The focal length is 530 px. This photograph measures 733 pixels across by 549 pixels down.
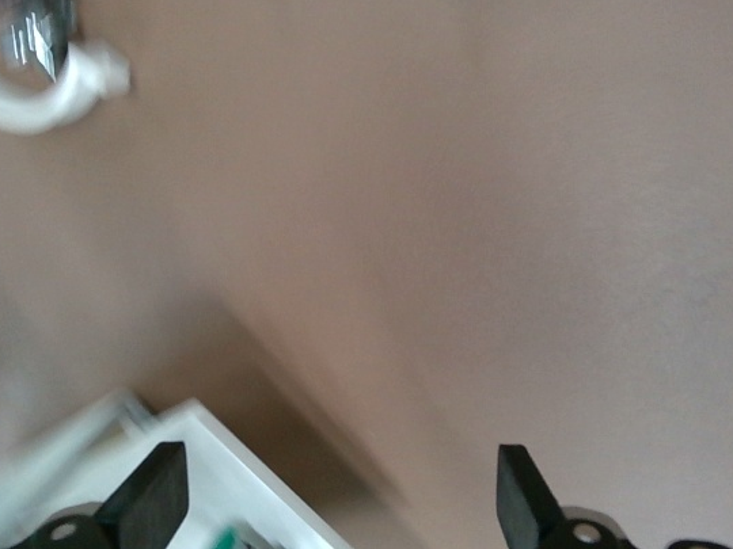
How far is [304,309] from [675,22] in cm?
28.0

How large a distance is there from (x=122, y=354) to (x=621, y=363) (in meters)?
0.42

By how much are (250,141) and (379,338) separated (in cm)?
16.1

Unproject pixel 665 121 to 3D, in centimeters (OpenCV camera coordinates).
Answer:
(14.4, -7.4, 24.9)

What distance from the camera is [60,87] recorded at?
334mm

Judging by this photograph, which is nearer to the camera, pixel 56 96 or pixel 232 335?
pixel 56 96

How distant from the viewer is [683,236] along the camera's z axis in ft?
0.90

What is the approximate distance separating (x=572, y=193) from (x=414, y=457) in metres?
0.26

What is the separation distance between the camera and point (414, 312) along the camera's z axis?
14.10 inches

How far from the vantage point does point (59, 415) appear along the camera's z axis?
593mm

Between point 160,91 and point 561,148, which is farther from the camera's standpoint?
point 160,91

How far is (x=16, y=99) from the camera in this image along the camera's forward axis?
36.8cm

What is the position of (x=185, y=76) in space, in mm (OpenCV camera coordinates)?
(-111, -121, 321)

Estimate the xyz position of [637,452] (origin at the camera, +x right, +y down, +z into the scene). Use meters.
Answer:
(0.187, 0.123, 0.358)

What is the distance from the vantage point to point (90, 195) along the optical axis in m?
0.40

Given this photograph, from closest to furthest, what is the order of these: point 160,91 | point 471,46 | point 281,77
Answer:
point 471,46 → point 281,77 → point 160,91

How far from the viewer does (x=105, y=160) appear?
377 millimetres

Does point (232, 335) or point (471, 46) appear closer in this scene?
point (471, 46)

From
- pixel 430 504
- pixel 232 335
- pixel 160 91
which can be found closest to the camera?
pixel 160 91

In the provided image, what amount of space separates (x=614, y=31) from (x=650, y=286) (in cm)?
13.9

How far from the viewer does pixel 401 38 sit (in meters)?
0.27

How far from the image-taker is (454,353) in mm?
365

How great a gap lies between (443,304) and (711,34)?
0.20m
